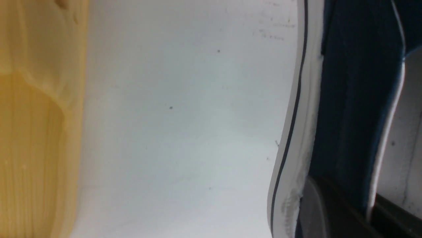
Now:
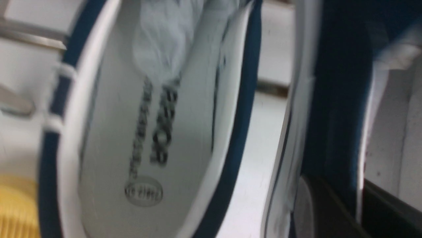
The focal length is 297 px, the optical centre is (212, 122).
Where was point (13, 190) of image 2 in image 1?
out of view
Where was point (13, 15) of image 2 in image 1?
out of view
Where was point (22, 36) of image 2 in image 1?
out of view
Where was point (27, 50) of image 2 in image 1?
out of view
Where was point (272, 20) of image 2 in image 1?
out of view
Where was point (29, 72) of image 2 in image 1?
out of view
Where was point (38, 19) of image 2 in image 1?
out of view
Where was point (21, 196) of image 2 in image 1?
out of view
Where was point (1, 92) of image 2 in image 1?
out of view
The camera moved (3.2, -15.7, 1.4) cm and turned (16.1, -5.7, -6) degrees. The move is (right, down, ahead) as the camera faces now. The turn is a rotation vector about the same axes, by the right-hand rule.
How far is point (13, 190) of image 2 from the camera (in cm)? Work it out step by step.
In image 1: out of view, so can't triangulate
Estimated depth ≈ 19.2 cm
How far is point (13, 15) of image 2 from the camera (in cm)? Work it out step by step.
In image 1: out of view, so can't triangulate
Estimated depth ≈ 23.7 cm
